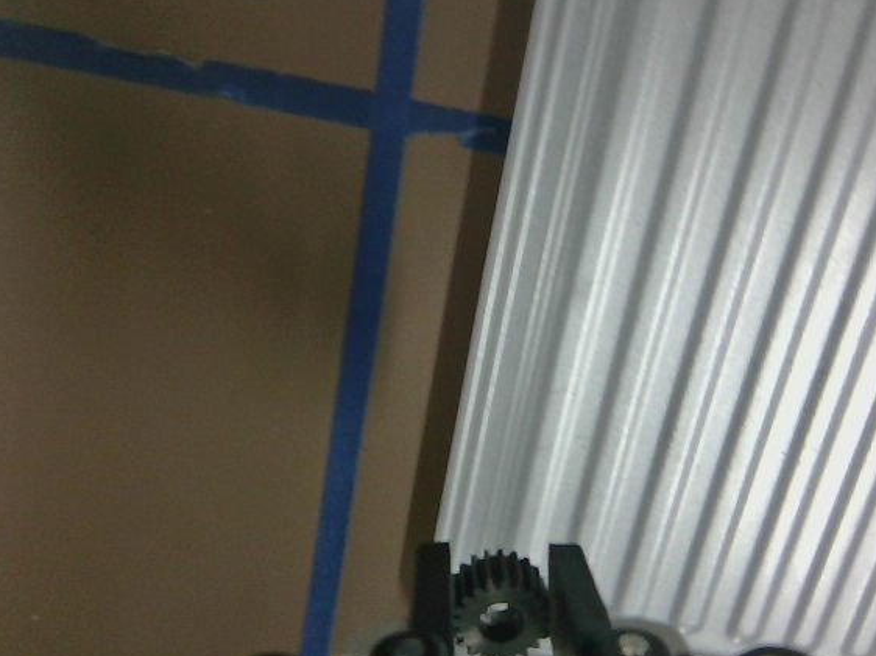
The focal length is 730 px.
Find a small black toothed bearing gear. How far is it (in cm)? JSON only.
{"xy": [502, 605], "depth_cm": 14.5}
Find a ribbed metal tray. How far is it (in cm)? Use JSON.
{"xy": [703, 382], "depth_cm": 23.6}
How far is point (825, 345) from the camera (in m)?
0.23
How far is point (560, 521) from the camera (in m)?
0.25
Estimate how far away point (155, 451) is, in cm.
25.2
